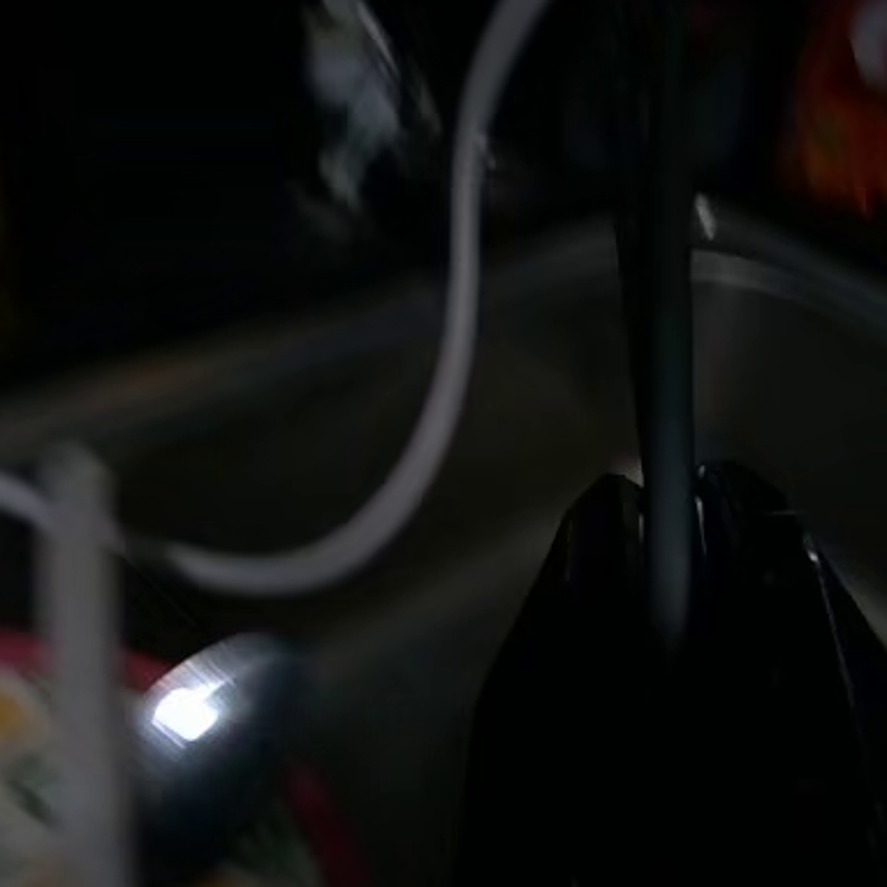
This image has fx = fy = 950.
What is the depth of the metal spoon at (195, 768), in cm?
21.9
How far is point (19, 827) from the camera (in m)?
0.209
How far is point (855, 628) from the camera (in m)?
0.075
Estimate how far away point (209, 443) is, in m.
0.417
